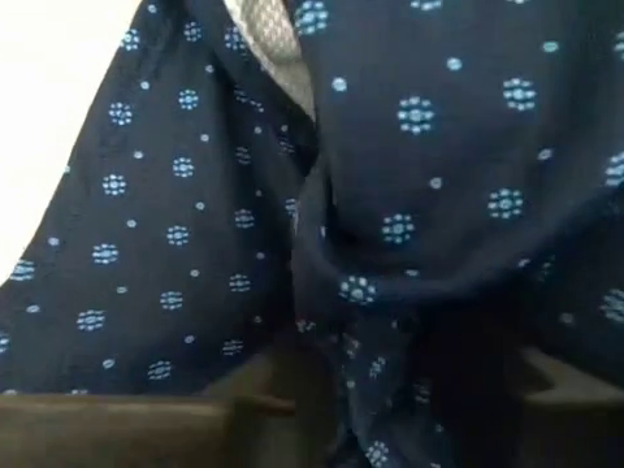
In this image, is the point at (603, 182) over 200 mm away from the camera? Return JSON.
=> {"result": false}
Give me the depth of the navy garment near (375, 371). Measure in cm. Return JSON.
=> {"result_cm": 9.2}
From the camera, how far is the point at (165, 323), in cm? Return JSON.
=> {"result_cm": 11.3}
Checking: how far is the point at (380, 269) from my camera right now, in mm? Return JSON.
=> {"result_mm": 88}
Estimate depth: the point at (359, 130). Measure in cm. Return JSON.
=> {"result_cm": 8.0}
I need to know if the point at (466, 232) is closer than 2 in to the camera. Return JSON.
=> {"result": false}
